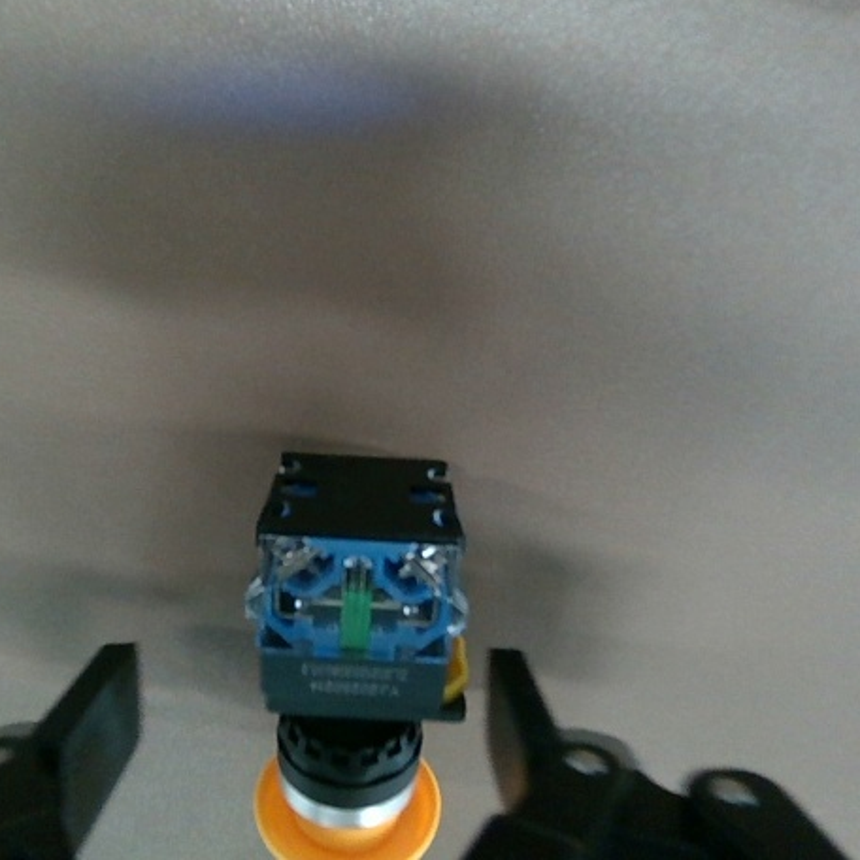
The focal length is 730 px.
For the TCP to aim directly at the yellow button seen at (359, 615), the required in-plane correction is 0.009 m right and 0.030 m up.
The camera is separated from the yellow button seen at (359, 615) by 0.122 m.
